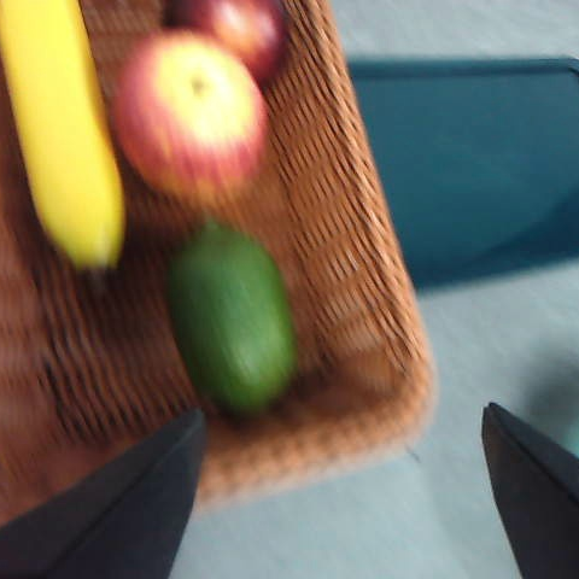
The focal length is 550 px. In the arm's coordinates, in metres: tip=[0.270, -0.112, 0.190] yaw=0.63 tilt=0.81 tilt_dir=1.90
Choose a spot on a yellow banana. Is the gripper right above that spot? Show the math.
Yellow banana: pixel (60, 134)
Where the gripper would land: (266, 469)
Offset right in the image ≈ -0.099 m
Offset up in the image ≈ 0.138 m
Image right, in the arm's axes = (cos(yaw), sin(yaw)) = (cos(0.63), sin(0.63)) = (0.808, 0.589)
Image up, in the arm's axes = (-sin(yaw), cos(yaw)) = (-0.589, 0.808)
Move = offset right × image right + offset up × image up = -0.099 × (0.808, 0.589) + 0.138 × (-0.589, 0.808) = (-0.161, 0.053) m
Goal = tip + move = (0.270, -0.112) + (-0.161, 0.053) = (0.109, -0.059) m
Length of the move = √((-0.161)² + 0.053²) = 0.169 m
Lined up (within 0.02 m)? 0.169 ≥ 0.02, so no
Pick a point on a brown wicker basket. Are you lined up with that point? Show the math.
Brown wicker basket: pixel (391, 339)
Where the gripper would land: (266, 469)
Offset right in the image ≈ 0.056 m
Offset up in the image ≈ 0.060 m
Image right, in the arm's axes = (cos(yaw), sin(yaw)) = (cos(0.63), sin(0.63)) = (0.808, 0.589)
Image up, in the arm's axes = (-sin(yaw), cos(yaw)) = (-0.589, 0.808)
Move = offset right × image right + offset up × image up = 0.056 × (0.808, 0.589) + 0.060 × (-0.589, 0.808) = (0.010, 0.081) m
Goal = tip + move = (0.270, -0.112) + (0.010, 0.081) = (0.280, -0.031) m
Length of the move = √(0.010² + 0.081²) = 0.082 m
Lined up (within 0.02 m)? 0.082 ≥ 0.02, so no
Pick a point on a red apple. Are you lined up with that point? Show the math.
Red apple: pixel (189, 115)
Where the gripper would land: (266, 469)
Offset right in the image ≈ -0.046 m
Offset up in the image ≈ 0.144 m
Image right, in the arm's axes = (cos(yaw), sin(yaw)) = (cos(0.63), sin(0.63)) = (0.808, 0.589)
Image up, in the arm's axes = (-sin(yaw), cos(yaw)) = (-0.589, 0.808)
Move = offset right × image right + offset up × image up = -0.046 × (0.808, 0.589) + 0.144 × (-0.589, 0.808) = (-0.122, 0.089) m
Goal = tip + move = (0.270, -0.112) + (-0.122, 0.089) = (0.148, -0.023) m
Length of the move = √((-0.122)² + 0.089²) = 0.151 m
Lined up (within 0.02 m)? 0.151 ≥ 0.02, so no
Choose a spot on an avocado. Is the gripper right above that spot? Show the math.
Avocado: pixel (230, 316)
Where the gripper would land: (266, 469)
Offset right in the image ≈ -0.019 m
Offset up in the image ≈ 0.062 m
Image right, in the arm's axes = (cos(yaw), sin(yaw)) = (cos(0.63), sin(0.63)) = (0.808, 0.589)
Image up, in the arm's axes = (-sin(yaw), cos(yaw)) = (-0.589, 0.808)
Move = offset right × image right + offset up × image up = -0.019 × (0.808, 0.589) + 0.062 × (-0.589, 0.808) = (-0.052, 0.039) m
Goal = tip + move = (0.270, -0.112) + (-0.052, 0.039) = (0.218, -0.073) m
Length of the move = √((-0.052)² + 0.039²) = 0.065 m
Lined up (within 0.02 m)? 0.065 ≥ 0.02, so no
